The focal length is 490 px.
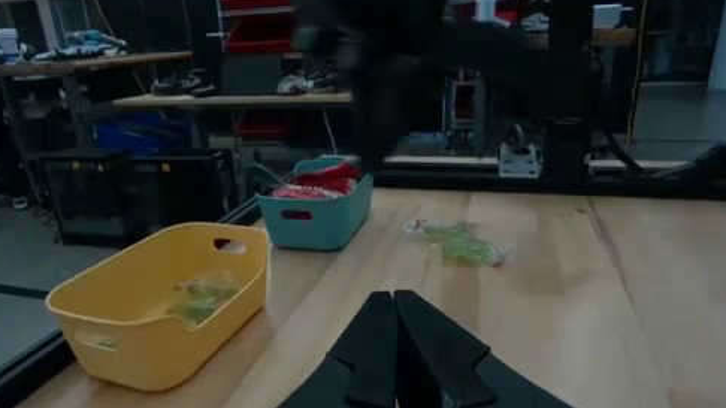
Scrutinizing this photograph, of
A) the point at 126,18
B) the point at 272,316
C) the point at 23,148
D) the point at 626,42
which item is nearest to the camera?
the point at 272,316

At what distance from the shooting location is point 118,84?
3.446 meters

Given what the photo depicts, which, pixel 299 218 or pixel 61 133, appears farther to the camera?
pixel 61 133

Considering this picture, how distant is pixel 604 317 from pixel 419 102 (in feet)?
0.694

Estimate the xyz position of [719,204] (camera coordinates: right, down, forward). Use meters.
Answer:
(0.412, 0.001, 0.575)

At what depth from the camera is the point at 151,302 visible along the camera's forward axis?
386 millimetres

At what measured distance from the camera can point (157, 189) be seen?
2444mm

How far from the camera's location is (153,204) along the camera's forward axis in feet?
8.262

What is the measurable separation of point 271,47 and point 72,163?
155.1cm

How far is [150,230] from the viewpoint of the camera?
2620mm

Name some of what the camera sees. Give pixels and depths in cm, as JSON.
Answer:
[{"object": "red candy", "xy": [312, 183], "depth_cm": 54.1}, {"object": "pale green candy", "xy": [203, 299], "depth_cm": 39.3}]

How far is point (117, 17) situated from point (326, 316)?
14.820 ft

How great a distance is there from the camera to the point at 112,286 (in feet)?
1.159

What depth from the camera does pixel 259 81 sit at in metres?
2.631

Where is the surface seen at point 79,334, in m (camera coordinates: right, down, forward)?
(-0.174, 0.080, 0.284)

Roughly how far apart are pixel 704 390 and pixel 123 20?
466.3 cm

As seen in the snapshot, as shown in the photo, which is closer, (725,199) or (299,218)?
(299,218)

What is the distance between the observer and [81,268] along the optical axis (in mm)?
2388
